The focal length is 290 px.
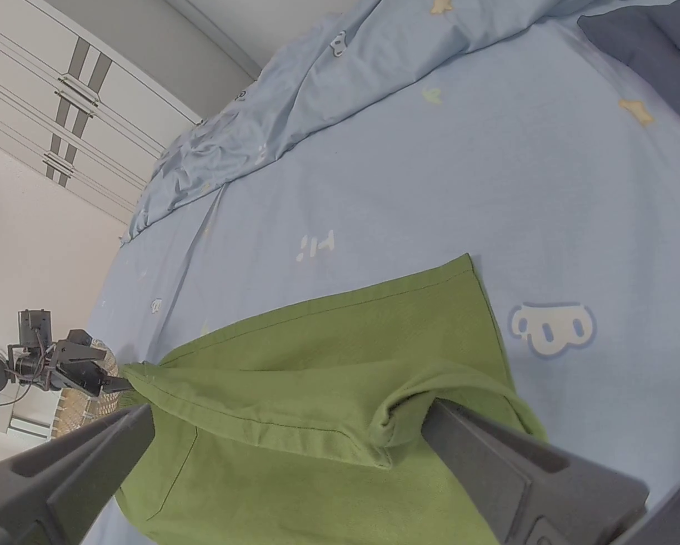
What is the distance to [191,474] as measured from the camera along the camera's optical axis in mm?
227

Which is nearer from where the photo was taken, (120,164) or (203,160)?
(203,160)

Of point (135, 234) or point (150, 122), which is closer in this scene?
point (135, 234)

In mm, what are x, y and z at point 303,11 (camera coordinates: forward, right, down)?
(1025, -107, -1182)

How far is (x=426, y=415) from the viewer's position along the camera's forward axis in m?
0.093

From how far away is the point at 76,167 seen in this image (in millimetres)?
1332

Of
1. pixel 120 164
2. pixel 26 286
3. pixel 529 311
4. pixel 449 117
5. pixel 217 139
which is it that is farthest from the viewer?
pixel 26 286

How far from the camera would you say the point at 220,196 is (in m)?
0.551

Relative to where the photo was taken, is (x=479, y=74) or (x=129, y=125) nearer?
(x=479, y=74)

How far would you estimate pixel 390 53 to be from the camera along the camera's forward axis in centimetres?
34.7

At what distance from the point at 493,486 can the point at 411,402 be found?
0.038 m

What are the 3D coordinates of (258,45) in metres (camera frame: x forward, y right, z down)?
(1.181, -0.365, -1.157)

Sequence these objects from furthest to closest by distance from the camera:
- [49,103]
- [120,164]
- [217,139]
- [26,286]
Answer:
[26,286], [120,164], [49,103], [217,139]

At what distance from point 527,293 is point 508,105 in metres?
0.193

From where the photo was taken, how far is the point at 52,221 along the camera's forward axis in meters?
1.683

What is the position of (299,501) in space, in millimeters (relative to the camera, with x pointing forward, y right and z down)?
(176, -22, 166)

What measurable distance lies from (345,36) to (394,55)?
5.24 inches

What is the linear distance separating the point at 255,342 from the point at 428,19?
0.457 m

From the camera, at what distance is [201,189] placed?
0.626 m

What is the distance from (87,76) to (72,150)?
2.253 ft

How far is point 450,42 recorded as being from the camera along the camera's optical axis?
1.000ft

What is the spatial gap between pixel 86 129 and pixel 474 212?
1.809 m

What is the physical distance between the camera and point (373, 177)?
0.313m
